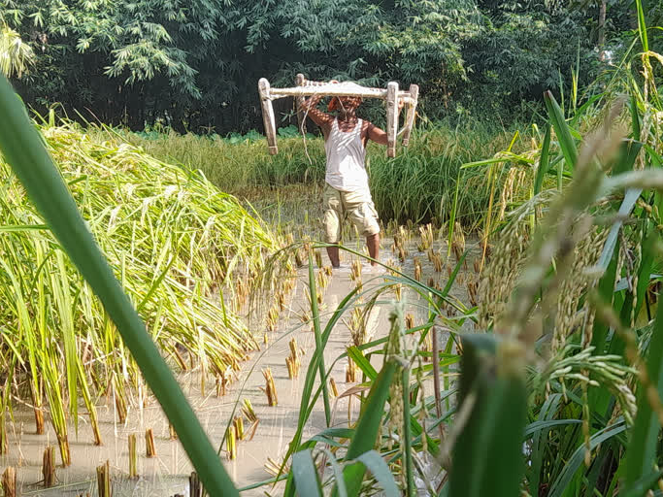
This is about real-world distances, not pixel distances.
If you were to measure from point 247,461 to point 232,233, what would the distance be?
2348 mm

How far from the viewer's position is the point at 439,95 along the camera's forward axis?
19.0 m

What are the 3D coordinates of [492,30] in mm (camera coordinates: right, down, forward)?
(4323, -5848, 18033)

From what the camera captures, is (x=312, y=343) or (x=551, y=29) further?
(x=551, y=29)

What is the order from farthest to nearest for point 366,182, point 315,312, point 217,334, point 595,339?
point 366,182 > point 217,334 > point 315,312 > point 595,339

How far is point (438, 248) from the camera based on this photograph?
6179mm

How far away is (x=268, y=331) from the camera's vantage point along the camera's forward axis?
393 centimetres

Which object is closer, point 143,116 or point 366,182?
point 366,182

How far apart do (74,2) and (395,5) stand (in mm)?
9218

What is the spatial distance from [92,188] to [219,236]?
36.7 inches

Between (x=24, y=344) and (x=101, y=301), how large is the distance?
255 cm

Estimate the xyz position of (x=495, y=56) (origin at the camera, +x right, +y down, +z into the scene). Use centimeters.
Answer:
(432, -505, 1770)

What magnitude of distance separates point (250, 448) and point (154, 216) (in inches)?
69.6

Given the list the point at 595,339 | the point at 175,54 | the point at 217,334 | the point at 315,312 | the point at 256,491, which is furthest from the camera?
the point at 175,54

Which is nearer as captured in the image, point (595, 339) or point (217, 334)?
point (595, 339)

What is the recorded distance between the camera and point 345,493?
0.44 m

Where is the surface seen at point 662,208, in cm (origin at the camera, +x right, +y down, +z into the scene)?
(51, -6, 105)

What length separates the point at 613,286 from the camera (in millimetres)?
782

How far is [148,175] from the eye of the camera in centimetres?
453

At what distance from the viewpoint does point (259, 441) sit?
2640mm

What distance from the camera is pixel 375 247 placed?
5555 mm

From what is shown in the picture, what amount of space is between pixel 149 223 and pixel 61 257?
3.94 ft

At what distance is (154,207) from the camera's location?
3.97 m
